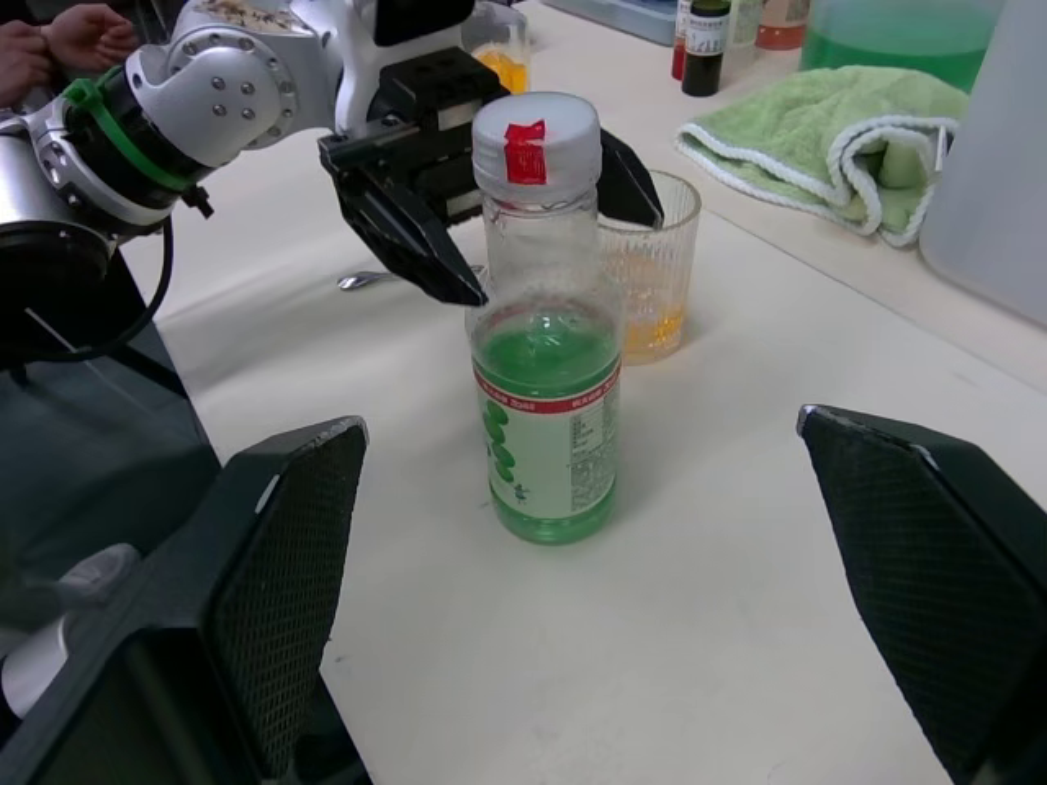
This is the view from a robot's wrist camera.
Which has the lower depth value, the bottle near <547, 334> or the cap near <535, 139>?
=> the cap
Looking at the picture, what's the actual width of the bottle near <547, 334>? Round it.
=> 6 centimetres
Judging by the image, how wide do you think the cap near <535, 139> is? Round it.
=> 4 centimetres
